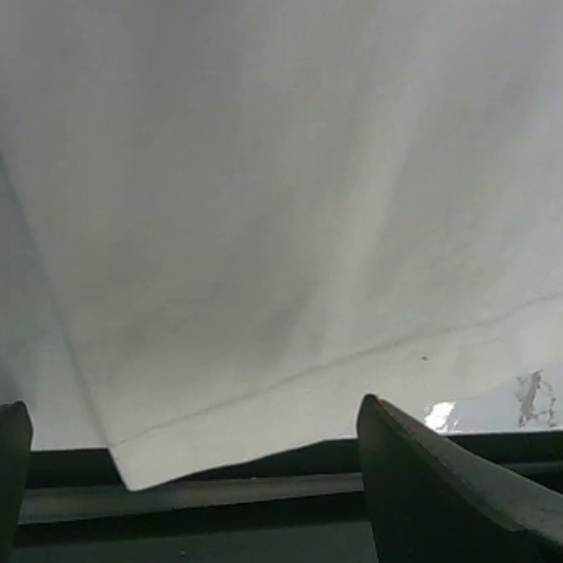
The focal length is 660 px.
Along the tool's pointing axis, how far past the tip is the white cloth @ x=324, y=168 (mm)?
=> 33 mm.
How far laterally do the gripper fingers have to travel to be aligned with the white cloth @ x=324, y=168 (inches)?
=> Right: 1.1 in.
